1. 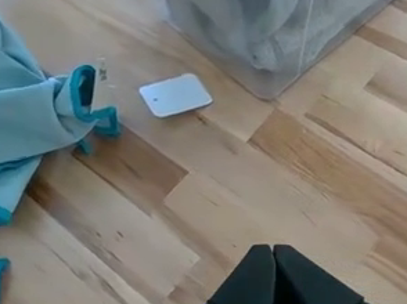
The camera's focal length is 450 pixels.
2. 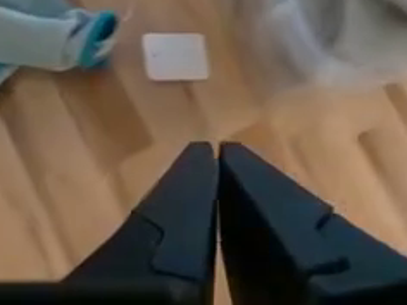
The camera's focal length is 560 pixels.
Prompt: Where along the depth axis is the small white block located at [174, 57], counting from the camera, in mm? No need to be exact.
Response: 416 mm

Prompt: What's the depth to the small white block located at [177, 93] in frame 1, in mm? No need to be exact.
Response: 363 mm

